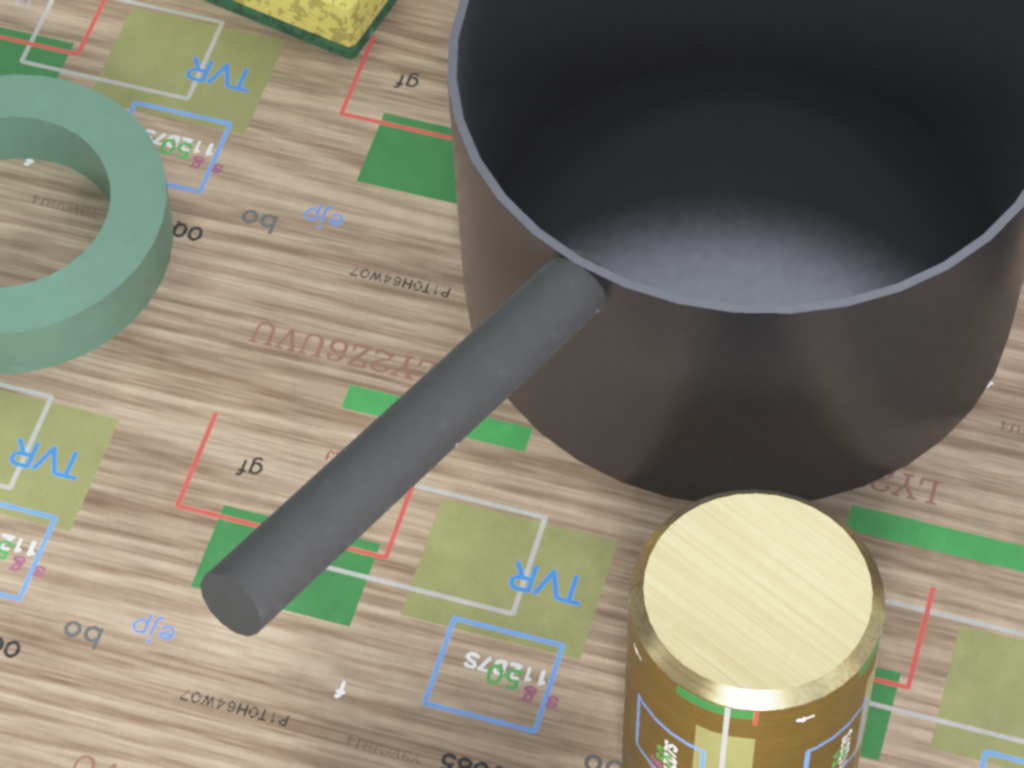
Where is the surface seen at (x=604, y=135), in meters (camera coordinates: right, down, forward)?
(0.034, -0.090, 1.125)

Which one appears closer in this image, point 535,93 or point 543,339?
point 543,339

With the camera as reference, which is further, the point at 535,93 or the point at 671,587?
the point at 535,93

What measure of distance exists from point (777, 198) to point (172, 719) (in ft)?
0.955

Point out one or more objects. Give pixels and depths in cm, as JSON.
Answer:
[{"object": "can", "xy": [751, 637], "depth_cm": 88.4}]

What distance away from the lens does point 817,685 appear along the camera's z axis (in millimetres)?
877

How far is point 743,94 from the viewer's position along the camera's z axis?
3.724 ft

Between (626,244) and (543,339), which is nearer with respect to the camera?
(543,339)

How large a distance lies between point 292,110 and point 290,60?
2.4cm

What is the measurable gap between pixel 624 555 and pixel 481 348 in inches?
5.19

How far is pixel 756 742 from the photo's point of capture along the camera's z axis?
891 mm

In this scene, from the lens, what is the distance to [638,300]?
0.951 metres

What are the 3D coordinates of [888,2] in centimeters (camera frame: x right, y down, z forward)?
(13.3, -13.5, 109.3)

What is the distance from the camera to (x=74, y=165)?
1.120 m

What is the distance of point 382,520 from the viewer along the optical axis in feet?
3.402

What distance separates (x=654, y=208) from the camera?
110.5cm

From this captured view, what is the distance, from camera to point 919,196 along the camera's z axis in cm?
110.7

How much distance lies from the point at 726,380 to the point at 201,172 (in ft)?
0.802
